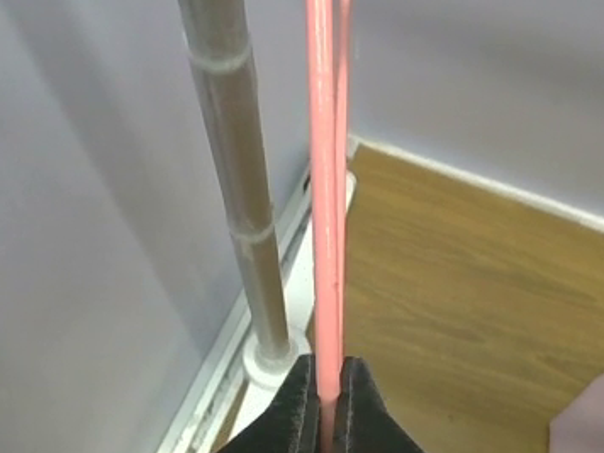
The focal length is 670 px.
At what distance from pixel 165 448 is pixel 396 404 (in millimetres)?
196

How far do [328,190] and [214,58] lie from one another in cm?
12.8

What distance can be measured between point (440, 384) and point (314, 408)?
1.540 ft

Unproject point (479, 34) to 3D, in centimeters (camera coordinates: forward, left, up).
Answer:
(51.0, -13.6, 14.6)

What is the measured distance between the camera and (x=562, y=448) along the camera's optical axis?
50.9 cm

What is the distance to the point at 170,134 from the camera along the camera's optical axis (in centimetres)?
39.8

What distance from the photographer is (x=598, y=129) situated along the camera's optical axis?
20.98 inches

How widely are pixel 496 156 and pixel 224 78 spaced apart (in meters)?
0.435

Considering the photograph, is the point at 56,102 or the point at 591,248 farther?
the point at 591,248

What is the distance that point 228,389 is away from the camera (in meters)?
0.571

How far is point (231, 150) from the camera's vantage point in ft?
0.885

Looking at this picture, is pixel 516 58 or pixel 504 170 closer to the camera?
pixel 516 58

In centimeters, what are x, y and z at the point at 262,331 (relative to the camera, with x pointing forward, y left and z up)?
(46.6, 2.7, -7.4)

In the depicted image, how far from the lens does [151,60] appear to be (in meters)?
0.352

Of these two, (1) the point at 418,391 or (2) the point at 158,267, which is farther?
(1) the point at 418,391

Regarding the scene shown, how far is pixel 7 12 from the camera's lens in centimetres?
25.5

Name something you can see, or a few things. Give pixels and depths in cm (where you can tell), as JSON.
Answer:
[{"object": "hanger", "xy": [326, 126]}, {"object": "grey pole", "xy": [224, 92], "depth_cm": 23.9}]

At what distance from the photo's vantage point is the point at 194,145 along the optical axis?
1.412 feet
